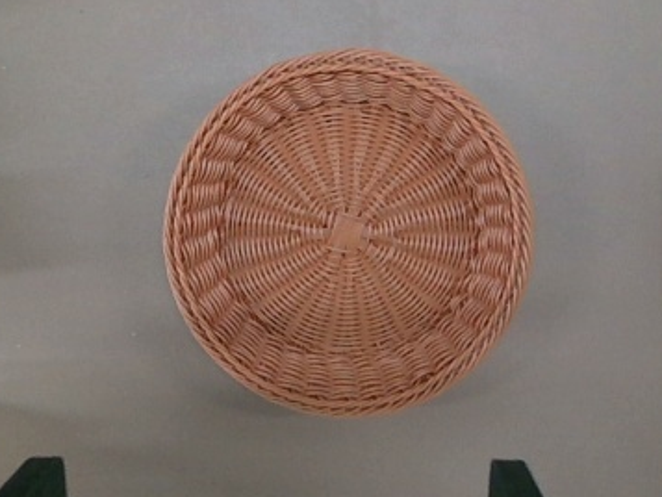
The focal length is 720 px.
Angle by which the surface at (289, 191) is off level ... 0 degrees
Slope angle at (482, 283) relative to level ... 54 degrees
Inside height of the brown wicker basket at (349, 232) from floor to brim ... 4.5 centimeters
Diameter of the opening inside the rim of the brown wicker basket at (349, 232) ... 27.3 centimeters
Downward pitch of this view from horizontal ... 83 degrees
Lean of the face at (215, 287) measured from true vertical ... 37 degrees
